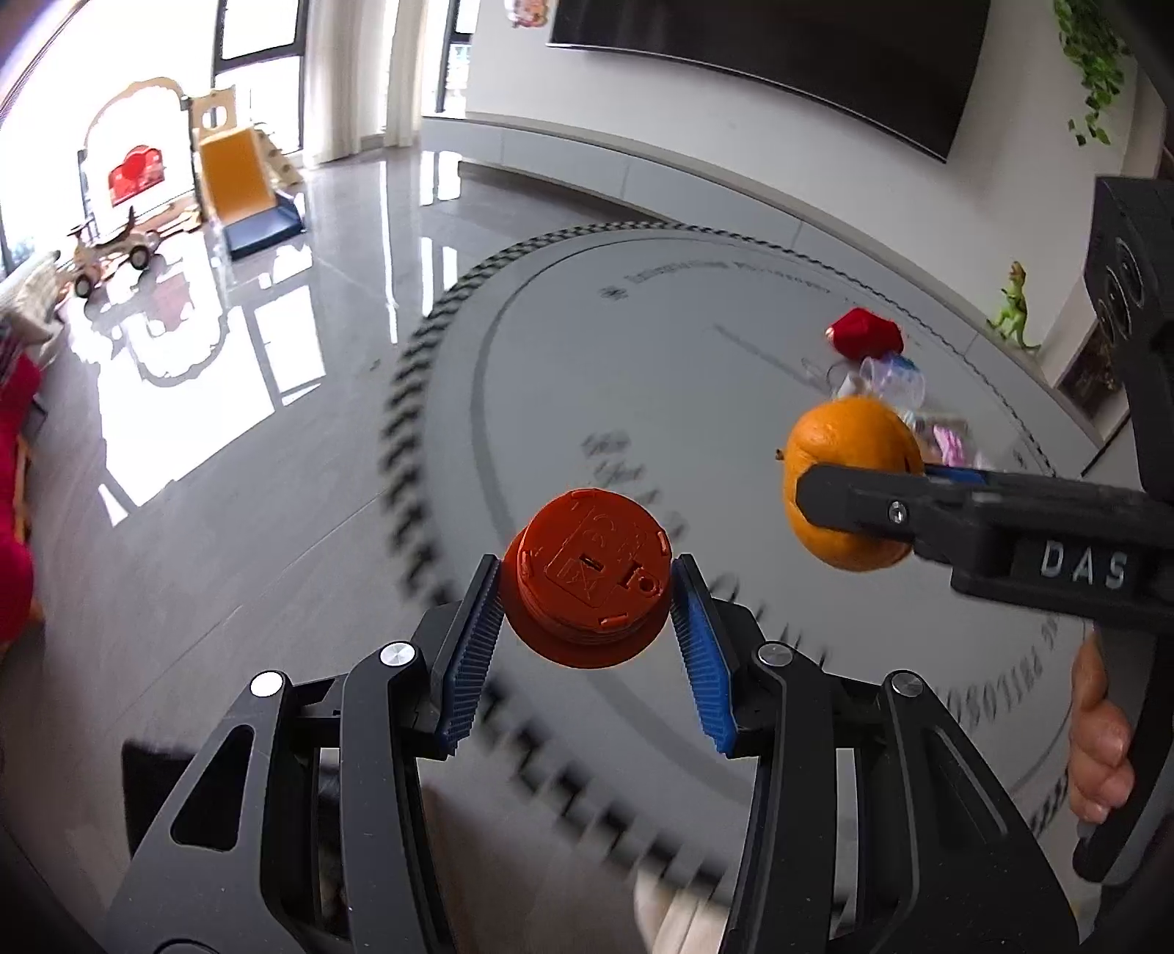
- estimated depth of the toy slide at <258, 216>: 137.8 centimeters
- the round orange-red plastic cap depth value: 10.3 centimeters
- the round orange-red plastic cap real width: 4.2 centimeters
